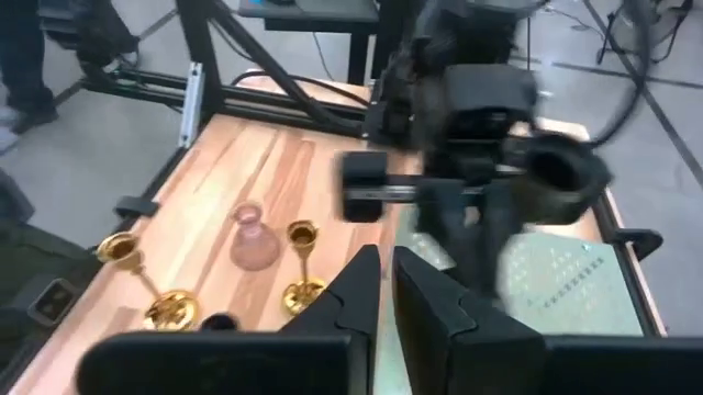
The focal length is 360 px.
For this image, determine the depth of point (404, 261).
Answer:
approx. 9.1 centimetres
Depth of point (29, 176) from the viewer?
Answer:
approx. 164.0 centimetres
Determine whether point (74, 150) is located at a distance greater than 83 centimetres from the camera.
Answer:
yes
What's the depth of point (87, 258) in this frame?
Answer:
approx. 47.7 centimetres
Report the depth value at point (332, 247).
Answer:
approx. 53.4 centimetres
